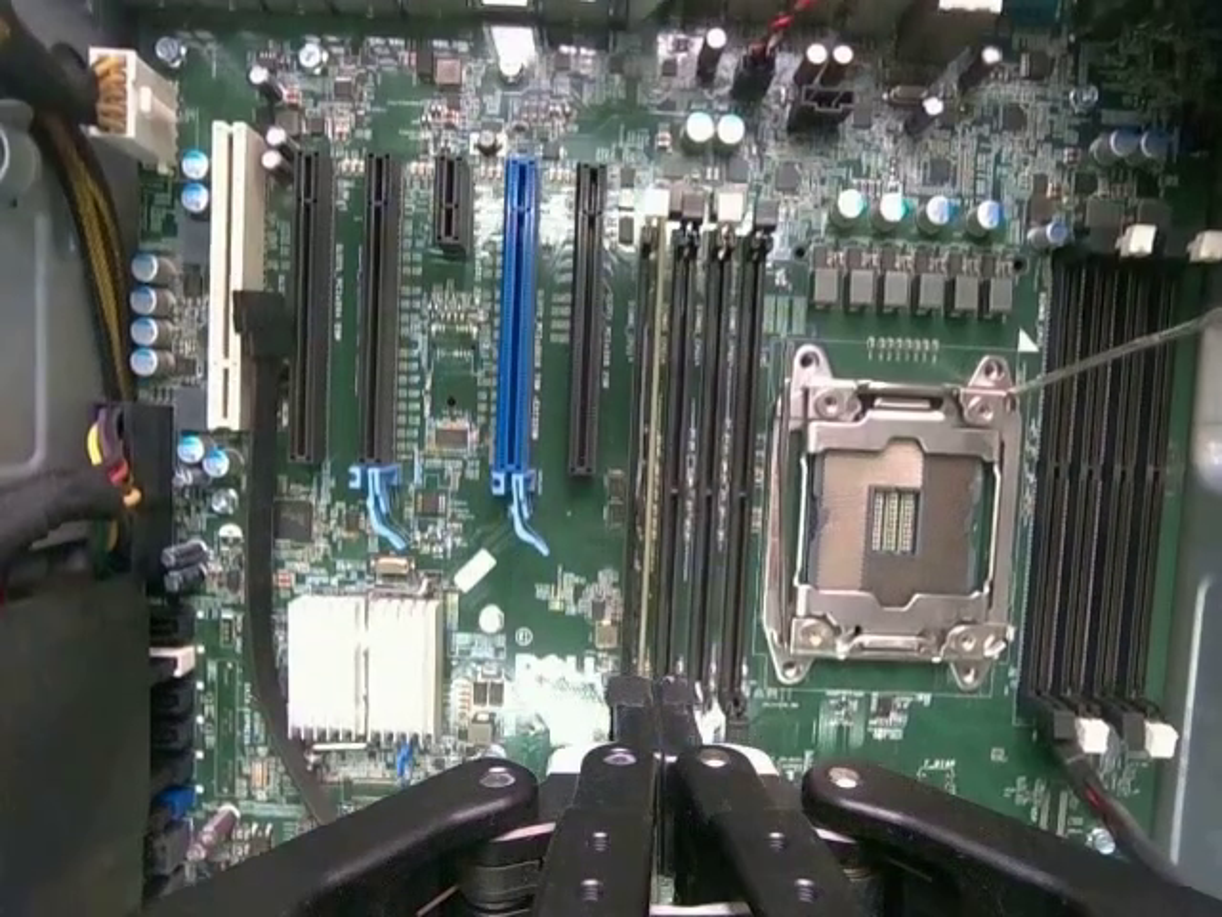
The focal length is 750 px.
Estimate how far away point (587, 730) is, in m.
0.232
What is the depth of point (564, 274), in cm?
22.6
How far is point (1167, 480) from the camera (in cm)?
23.1
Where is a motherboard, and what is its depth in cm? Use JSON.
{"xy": [680, 314], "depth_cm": 22.5}
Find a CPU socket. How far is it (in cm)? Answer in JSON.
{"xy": [892, 478], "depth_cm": 22.7}
